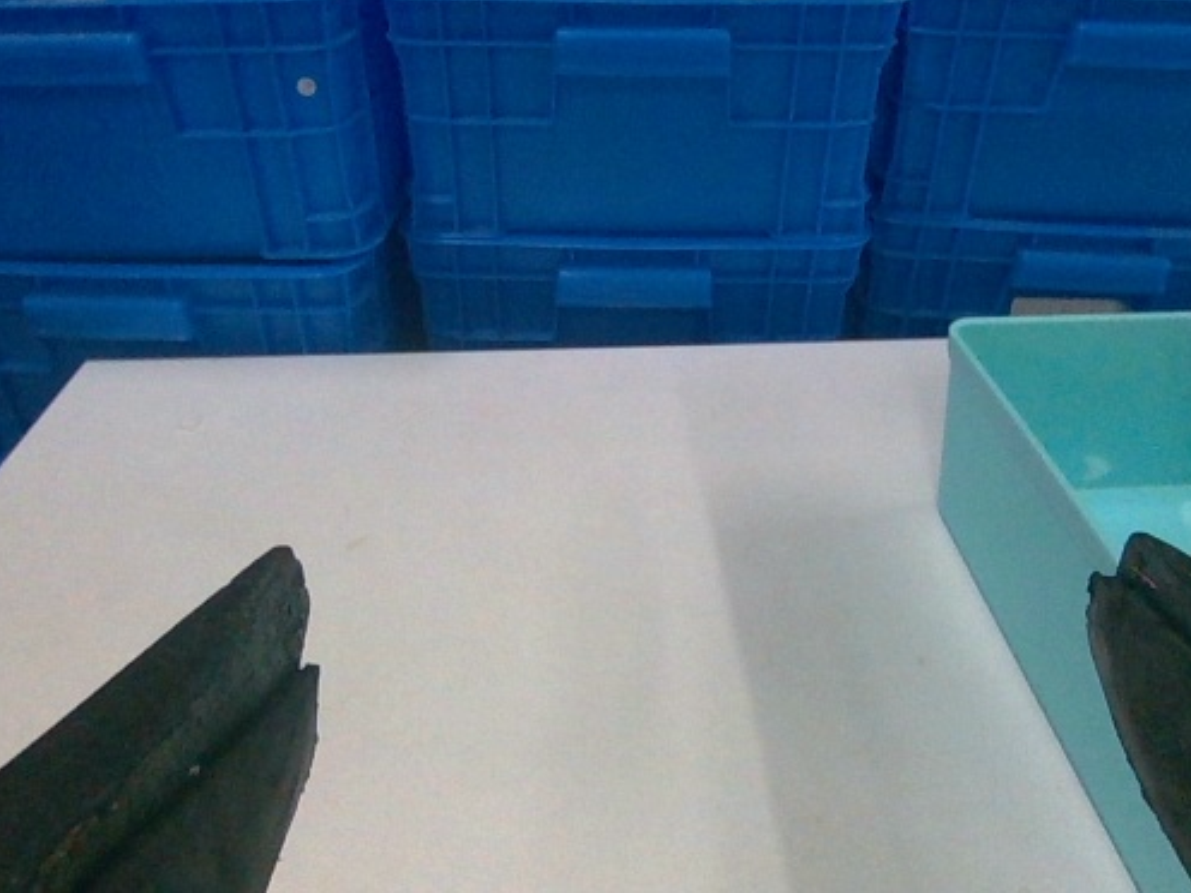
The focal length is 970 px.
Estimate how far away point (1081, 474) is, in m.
0.487
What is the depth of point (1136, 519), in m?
0.472
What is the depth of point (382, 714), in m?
0.380
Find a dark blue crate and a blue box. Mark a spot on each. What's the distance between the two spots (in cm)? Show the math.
Dark blue crate: at (6, 330), depth ≈ 61.9 cm
Blue box: at (500, 291), depth ≈ 66.1 cm
Offset in the image plane ≈ 31.4 cm
Depth offset = 66.1 - 61.9 = 4.2 cm
Straight-line distance = sqrt(offset in the image plane^2 + depth offset^2) = sqrt(31.4^2 + 4.2^2) = 31.7 cm
